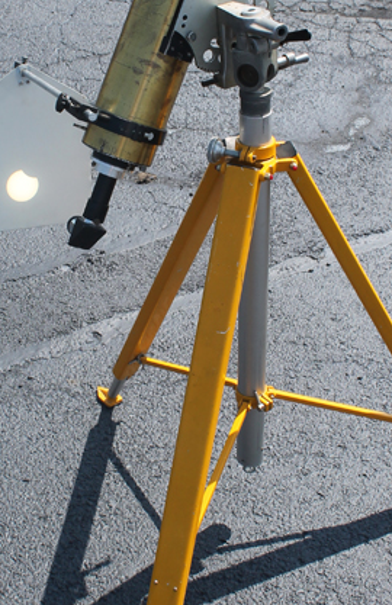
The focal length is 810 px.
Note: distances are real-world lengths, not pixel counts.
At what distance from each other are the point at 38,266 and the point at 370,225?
1468 millimetres

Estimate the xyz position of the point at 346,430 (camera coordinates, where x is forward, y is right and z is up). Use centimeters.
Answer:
(274, 50, -42)

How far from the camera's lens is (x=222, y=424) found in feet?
9.04

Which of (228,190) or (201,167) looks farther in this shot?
(201,167)

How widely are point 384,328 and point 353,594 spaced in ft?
2.40

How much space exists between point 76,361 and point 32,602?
93 centimetres

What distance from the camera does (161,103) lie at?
1886mm

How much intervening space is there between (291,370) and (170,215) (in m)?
1.05

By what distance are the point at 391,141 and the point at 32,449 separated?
2.48 metres

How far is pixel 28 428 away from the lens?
106 inches

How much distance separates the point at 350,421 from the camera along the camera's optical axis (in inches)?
110

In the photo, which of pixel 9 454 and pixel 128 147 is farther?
pixel 9 454

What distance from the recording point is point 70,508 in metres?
2.46

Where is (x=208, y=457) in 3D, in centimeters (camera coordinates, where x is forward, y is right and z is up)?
(183, 3, -34)

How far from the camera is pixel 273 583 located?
2308 millimetres

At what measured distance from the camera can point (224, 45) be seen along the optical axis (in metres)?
1.79

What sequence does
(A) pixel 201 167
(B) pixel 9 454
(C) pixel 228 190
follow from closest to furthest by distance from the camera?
(C) pixel 228 190 → (B) pixel 9 454 → (A) pixel 201 167

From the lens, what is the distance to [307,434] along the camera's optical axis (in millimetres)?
2724

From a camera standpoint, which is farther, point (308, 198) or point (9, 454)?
point (9, 454)

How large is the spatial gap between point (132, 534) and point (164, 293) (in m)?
0.71

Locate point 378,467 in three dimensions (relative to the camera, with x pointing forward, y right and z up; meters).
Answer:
(2.63, 0.57, -0.52)

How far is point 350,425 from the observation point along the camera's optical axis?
2.76 meters

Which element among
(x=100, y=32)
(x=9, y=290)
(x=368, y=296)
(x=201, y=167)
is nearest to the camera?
(x=368, y=296)
